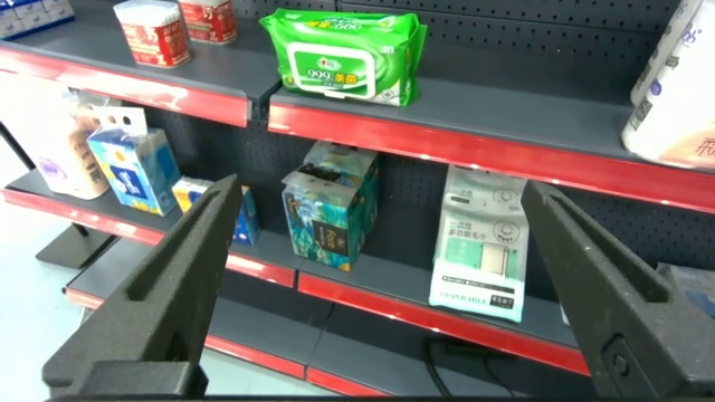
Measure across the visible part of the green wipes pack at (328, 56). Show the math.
True span: about 18.4 cm
Edge pixels: (277, 55), (419, 60)
Apparent span = sqrt((419 - 277)^2 + (60 - 55)^2) = 142 px
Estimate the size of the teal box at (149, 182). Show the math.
True span: about 20.6 cm
Edge pixels: (120, 128), (167, 213)
Apparent span = sqrt((167 - 120)^2 + (213 - 128)^2) = 97 px
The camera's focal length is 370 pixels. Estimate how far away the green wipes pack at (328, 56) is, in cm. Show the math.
Depth = focal length * true span / apparent span = 370 * 18.4 / 142 = 47.9 cm
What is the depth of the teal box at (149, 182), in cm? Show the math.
Depth = focal length * true span / apparent span = 370 * 20.6 / 97 = 78.6 cm
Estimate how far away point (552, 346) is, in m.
0.67
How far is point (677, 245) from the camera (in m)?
0.77
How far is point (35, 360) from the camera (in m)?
1.08
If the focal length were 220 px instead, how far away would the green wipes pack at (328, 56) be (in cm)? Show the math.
Depth = focal length * true span / apparent span = 220 * 18.4 / 142 = 28.5 cm
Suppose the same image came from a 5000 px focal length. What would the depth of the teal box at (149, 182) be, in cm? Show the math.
Depth = focal length * true span / apparent span = 5000 * 20.6 / 97 = 1061.9 cm
